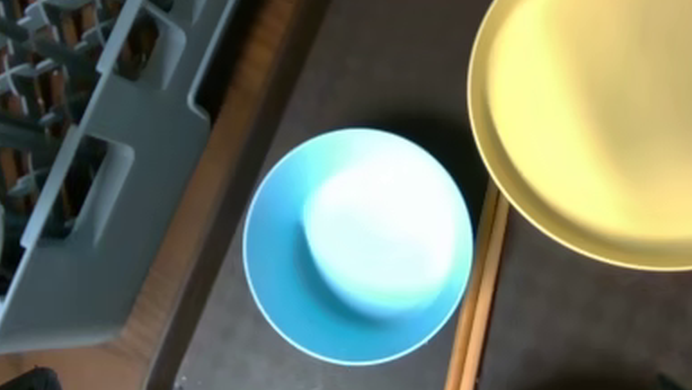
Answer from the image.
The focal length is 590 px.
From the camera, how far is the spot at (x=583, y=218)?
[1] 0.153 metres
[2] 0.310 metres
[3] 0.631 metres
[4] 1.283 metres
[2] 0.310 metres
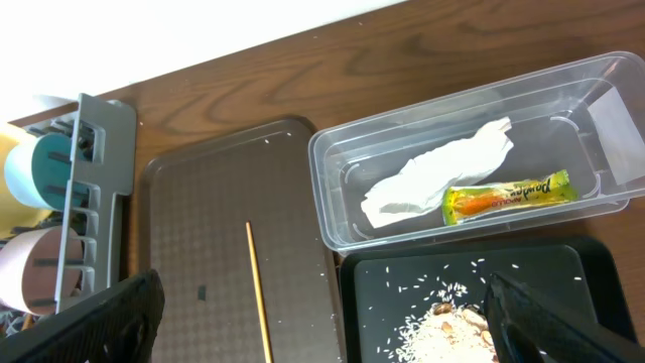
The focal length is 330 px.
From the camera, how far is the spot at (x=570, y=147)?
[1] 0.591 metres
[2] 0.238 metres
[3] 0.375 metres
[3] 0.375 metres
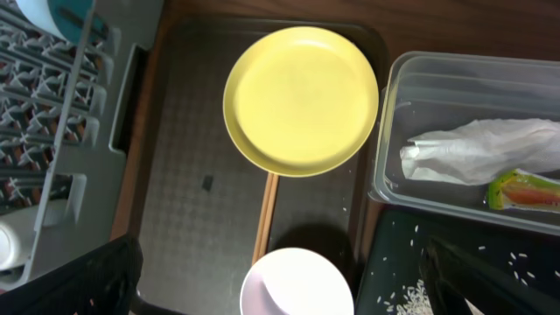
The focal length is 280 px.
From the camera, how far is the spot at (x=483, y=281)?
[1] 0.114 metres
[2] 0.067 metres
[3] 0.024 metres
[4] 0.040 metres
[2] 0.067 metres
